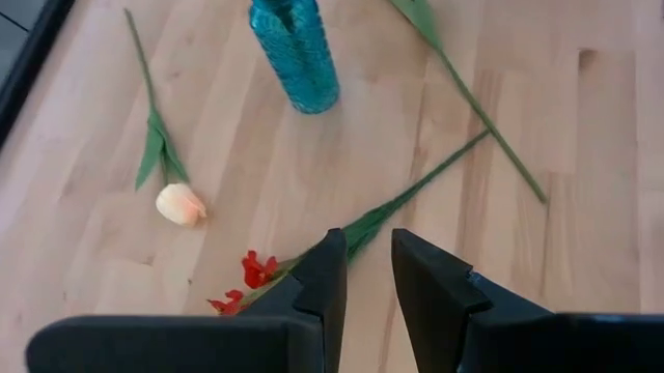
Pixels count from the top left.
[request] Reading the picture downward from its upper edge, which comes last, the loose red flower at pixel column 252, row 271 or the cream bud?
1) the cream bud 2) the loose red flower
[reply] 2
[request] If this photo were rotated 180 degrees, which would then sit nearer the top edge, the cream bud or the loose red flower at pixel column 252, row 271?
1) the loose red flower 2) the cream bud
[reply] 1
